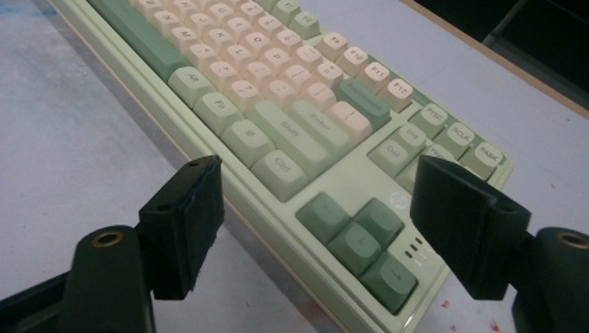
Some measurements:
- Reading the image from its left edge, does the green space bar come later than the Ctrl key at column 281, row 175?
= no
- After rotating the frame by 180°, which direction from the Ctrl key at column 281, row 175, right or left, would you look to find the green space bar?
= right
